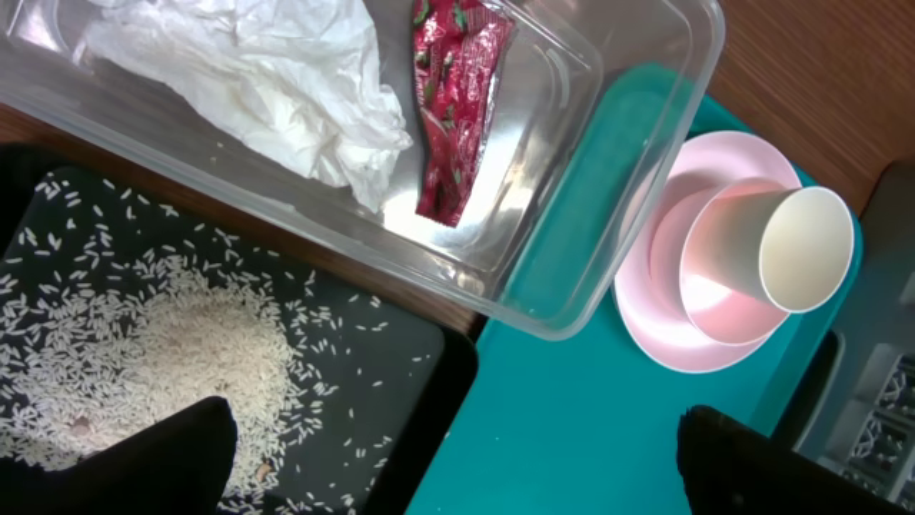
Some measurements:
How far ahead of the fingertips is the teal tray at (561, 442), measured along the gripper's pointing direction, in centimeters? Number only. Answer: 19
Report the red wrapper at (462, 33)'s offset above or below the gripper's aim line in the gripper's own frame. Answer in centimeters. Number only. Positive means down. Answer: -7
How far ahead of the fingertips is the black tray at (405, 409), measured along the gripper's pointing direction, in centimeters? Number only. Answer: 17
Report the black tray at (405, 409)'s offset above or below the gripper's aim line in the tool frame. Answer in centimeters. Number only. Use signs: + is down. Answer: 16
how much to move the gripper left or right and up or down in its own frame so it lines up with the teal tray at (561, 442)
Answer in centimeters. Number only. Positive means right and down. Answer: 8, 22
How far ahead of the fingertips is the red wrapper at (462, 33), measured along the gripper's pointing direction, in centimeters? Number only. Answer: 21
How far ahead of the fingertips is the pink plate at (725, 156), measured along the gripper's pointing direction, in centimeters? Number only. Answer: 28
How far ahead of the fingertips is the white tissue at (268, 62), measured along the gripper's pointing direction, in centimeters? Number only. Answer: 18
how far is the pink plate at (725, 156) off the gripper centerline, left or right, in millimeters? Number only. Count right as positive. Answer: 200
